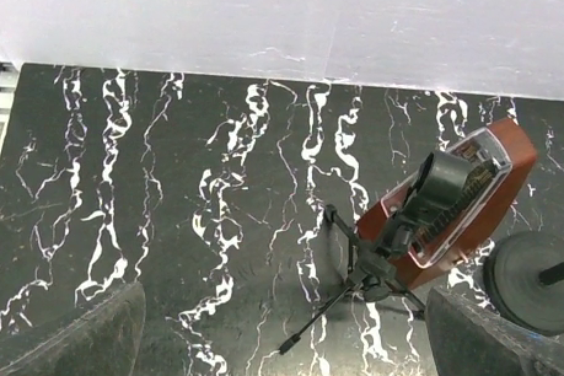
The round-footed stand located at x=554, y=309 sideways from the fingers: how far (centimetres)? 27.4cm to the right
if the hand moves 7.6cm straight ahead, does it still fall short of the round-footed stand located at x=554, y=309 Yes
